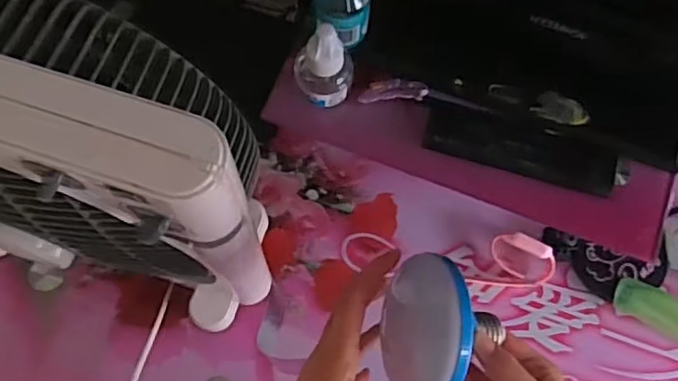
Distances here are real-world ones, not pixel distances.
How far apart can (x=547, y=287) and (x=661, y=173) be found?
0.678 ft

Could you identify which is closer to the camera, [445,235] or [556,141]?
[556,141]

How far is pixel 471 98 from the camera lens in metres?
0.485

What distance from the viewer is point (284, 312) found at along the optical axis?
638 millimetres

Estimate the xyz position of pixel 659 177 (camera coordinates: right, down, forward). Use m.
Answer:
(0.255, -0.011, 0.486)

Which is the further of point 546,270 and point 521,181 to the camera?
point 546,270

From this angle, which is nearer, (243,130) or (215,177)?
(215,177)

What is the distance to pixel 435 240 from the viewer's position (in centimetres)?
67.2

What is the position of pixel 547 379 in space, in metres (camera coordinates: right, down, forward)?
(0.132, 0.120, 0.386)

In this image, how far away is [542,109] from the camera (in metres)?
0.481

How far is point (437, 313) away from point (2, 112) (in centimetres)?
24.7

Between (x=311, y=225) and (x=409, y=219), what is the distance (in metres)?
0.107

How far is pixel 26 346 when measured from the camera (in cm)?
62.3

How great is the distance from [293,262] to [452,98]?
264mm

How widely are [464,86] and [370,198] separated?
0.703ft

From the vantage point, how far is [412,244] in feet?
2.201

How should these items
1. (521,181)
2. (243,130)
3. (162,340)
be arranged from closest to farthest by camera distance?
(243,130) → (521,181) → (162,340)

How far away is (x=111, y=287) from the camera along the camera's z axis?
0.650 m

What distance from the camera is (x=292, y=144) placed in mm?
696

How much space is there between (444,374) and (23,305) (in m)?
0.488

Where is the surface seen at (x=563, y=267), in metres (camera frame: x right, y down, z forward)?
(0.240, 0.082, 0.653)

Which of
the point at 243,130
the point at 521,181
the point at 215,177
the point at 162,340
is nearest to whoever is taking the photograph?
the point at 215,177

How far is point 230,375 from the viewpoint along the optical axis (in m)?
0.623
